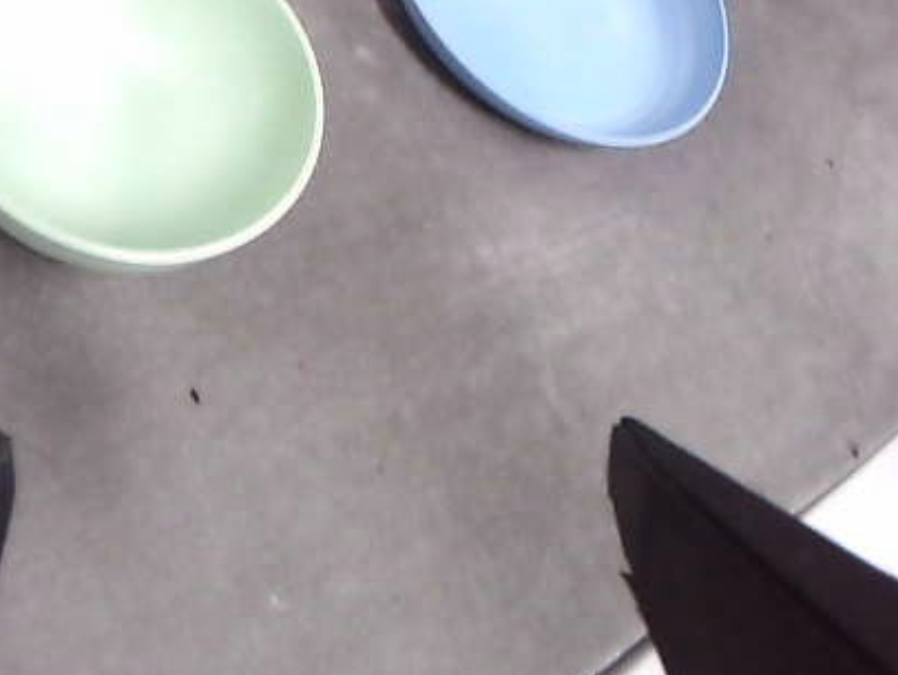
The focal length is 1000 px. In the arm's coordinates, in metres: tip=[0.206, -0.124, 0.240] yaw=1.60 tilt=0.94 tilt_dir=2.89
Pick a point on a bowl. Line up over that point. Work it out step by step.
Bowl: pixel (116, 82)
Going straight down, the gripper lands at: (55, 663)
Gap right in the picture ~ -0.006 m (measured in the arm's xy plane; from this camera angle, the point appears right of the landing spot)
Gap up in the picture ~ 0.199 m
Picture right, in the arm's axes = (cos(yaw), sin(yaw)) = (cos(1.60), sin(1.60)) = (-0.029, 1.000)
Picture up, in the arm's axes = (-sin(yaw), cos(yaw)) = (-1.000, -0.029)
Move = gap right * picture right + gap up * picture up = -0.006 * (-0.029, 1.000) + 0.199 * (-1.000, -0.029) = (-0.199, -0.012) m
Goal = tip + move = (0.206, -0.124) + (-0.199, -0.012) = (0.007, -0.136) m
Length of the move = sqrt((-0.199)**2 + (-0.012)**2) = 0.199 m
Lined up already (within 0.02 m)? 0.199 >= 0.02, so no
